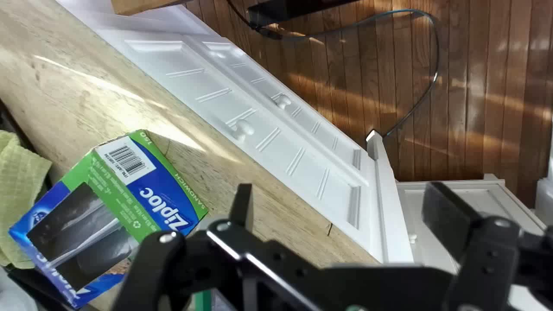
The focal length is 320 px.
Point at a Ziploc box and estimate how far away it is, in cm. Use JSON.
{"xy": [122, 198], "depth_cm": 31.9}
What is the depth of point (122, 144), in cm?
34.2
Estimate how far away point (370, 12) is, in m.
1.119
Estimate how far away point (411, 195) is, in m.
1.140
